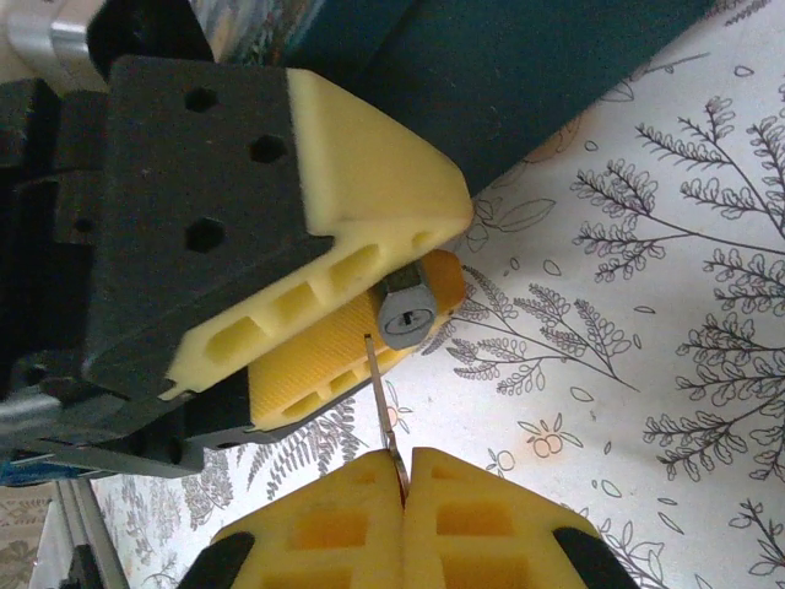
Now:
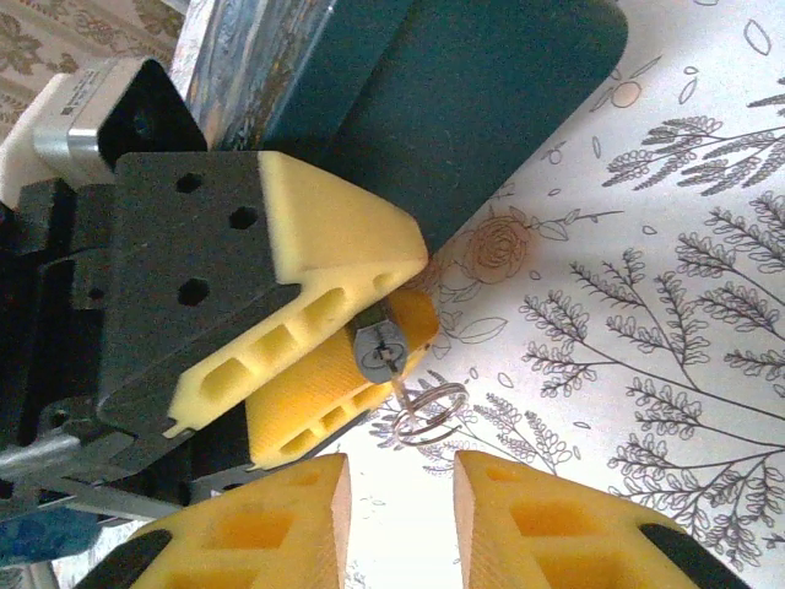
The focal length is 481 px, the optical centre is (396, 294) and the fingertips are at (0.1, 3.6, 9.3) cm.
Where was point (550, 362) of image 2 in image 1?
[607, 242]
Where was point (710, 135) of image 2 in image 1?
out of view
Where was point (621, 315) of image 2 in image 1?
[700, 179]
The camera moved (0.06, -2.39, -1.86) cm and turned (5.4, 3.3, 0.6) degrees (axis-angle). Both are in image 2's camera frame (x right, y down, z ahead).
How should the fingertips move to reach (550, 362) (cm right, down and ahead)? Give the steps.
Same point in image 1: (607, 242)
Lens distortion: small
With the camera's turn undone = (607, 242) rotated by (-5.4, -3.3, -0.6) degrees = (573, 286)
Shift in y = 286 - 362 = -76 px
Pixels from centre = 286 - 294 = -8 px
Depth = (focal length * move down - pixels from centre * move ahead) / shift = (481 * (-2.39) - (-8) * (-1.86)) / (-76) = (-1149.59 - 14.88) / (-76) = -1164.47 / (-76) = 15.3 cm
Right of the camera = (x - centre x) * depth / focal length = (550 - 396) * 15.3 / 481 = 4.9 cm
Down from the camera = (y - centre y) * depth / focal length = (362 - 294) * 15.3 / 481 = 2.2 cm
From the fingertips = (right, down, depth) - fingertips = (4.9, 2.2, 15.3) - (0.1, 3.6, 9.3) = (4.8, -1.4, 6.0) cm
Between the fingers? no
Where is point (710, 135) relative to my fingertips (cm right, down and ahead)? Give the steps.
Same point in image 1: out of view, so can't triangulate
Depth by eye ~ 13.4 cm
Right of the camera ~ 8.9 cm
Down from the camera ~ -4.5 cm
From the fingertips = (right, down, depth) - fingertips = (8.9, -4.5, 13.4) - (0.1, 3.6, 9.3) = (8.8, -8.1, 4.1) cm
Between the fingers? no
